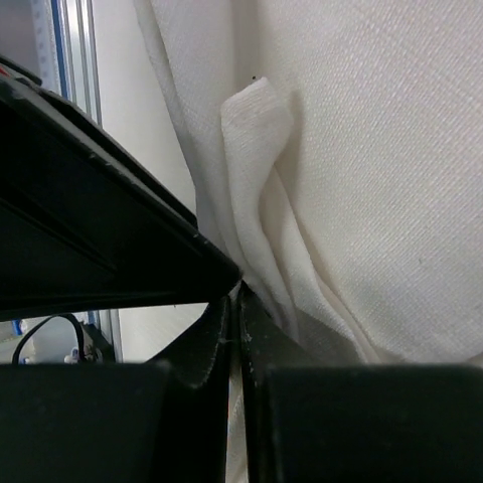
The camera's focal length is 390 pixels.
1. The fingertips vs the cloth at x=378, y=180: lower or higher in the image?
lower
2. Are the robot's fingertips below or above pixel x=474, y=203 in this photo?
below
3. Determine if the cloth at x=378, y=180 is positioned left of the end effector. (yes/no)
no
